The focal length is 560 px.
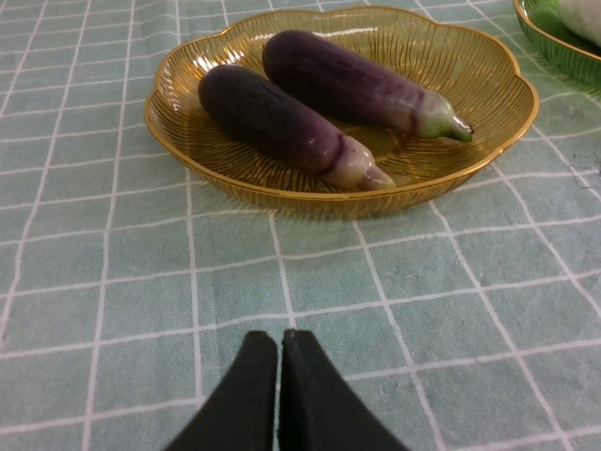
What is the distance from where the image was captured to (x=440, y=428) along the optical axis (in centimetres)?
23.0

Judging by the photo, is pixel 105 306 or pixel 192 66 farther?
pixel 192 66

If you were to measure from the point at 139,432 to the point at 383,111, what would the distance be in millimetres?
249

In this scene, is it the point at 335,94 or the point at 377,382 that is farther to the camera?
the point at 335,94

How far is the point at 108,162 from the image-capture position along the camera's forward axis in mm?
378

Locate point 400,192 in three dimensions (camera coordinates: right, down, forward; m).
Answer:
(0.051, -0.017, 0.292)

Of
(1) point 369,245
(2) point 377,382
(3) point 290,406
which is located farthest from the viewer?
(1) point 369,245

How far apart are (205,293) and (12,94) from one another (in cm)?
29.1

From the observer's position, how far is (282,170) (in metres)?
0.365

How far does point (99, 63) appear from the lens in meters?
0.494

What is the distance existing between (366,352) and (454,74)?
0.254 m

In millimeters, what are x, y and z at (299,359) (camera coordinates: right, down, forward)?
(0, 24, 100)

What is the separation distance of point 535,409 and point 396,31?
314 mm

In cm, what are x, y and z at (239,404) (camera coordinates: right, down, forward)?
(-0.9, 2.7, 8.5)

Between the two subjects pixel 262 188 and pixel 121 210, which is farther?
pixel 121 210

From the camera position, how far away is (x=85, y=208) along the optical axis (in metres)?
0.341

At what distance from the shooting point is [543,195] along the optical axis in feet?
1.121

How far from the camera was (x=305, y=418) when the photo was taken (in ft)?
0.269

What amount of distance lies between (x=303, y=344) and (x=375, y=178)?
0.234 meters

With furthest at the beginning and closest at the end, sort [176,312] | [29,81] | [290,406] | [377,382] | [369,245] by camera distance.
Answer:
[29,81] > [369,245] > [176,312] > [377,382] > [290,406]

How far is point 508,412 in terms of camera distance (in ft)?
0.773

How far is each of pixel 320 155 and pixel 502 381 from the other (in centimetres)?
15.8

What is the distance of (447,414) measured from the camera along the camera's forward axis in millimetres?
235
